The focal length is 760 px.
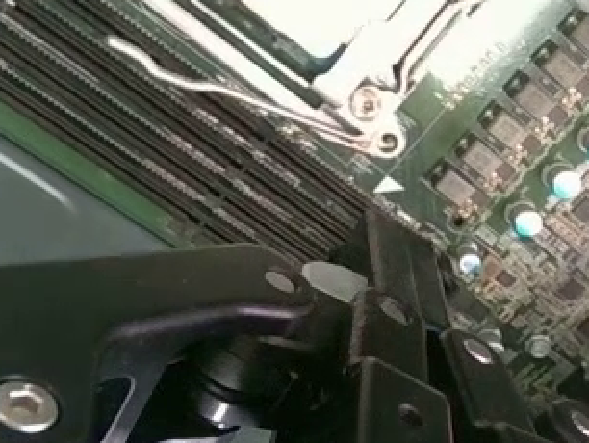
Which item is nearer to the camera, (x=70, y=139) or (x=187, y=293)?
(x=187, y=293)

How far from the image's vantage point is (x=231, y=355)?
0.347ft

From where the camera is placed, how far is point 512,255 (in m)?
0.23

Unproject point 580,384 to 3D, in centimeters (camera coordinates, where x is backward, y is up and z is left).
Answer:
(-24.2, -5.3, -9.4)

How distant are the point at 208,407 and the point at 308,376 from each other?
1.5 centimetres

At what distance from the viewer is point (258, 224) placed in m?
0.23

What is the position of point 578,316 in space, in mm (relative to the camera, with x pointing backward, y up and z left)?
(-239, -31, -91)

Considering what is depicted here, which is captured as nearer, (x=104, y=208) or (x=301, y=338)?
(x=301, y=338)

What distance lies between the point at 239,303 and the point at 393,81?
4.76 inches

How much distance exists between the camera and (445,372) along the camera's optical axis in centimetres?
11.6

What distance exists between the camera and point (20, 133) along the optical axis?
0.22m

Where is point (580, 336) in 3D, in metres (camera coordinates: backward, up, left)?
(-0.242, -0.037, -0.093)

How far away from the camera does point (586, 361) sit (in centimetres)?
24.6

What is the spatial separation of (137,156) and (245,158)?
0.098ft

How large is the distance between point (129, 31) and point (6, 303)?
0.444ft

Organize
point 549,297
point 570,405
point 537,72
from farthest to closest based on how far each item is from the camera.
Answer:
point 549,297
point 537,72
point 570,405

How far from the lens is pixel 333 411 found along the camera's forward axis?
97mm

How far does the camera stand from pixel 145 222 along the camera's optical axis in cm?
22.7

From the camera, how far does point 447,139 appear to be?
216 mm

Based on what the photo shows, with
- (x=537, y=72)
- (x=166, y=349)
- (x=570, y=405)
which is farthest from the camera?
(x=537, y=72)

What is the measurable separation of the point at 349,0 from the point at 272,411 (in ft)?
0.39

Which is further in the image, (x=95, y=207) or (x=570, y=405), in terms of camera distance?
(x=95, y=207)

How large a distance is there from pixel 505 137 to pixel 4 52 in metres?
0.13
